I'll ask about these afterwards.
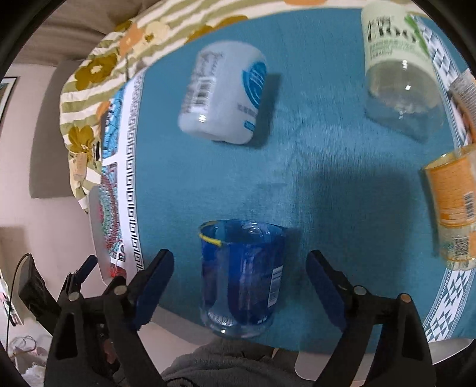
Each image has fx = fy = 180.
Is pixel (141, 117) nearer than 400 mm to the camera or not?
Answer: yes
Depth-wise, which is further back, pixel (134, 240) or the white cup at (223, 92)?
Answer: That would be pixel (134, 240).
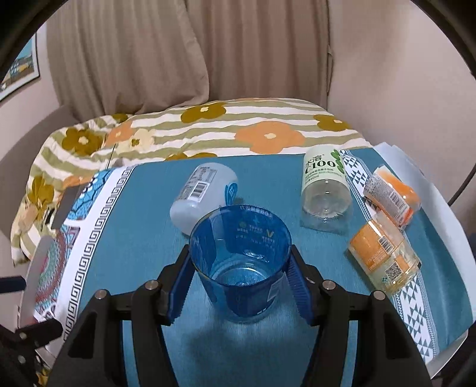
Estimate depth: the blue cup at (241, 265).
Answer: I'd say 146 mm.
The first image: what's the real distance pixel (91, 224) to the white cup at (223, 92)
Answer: My estimate is 341 mm.
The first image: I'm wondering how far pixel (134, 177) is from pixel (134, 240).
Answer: approx 99 mm
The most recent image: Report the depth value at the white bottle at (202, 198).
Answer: Looks like 177 mm.
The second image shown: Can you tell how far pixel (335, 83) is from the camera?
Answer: I'd say 965 mm.
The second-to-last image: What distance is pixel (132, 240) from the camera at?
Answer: The depth is 260 mm.
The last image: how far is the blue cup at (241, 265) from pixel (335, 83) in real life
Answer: Roughly 1408 mm in a straight line.
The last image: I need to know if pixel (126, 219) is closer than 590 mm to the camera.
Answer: yes
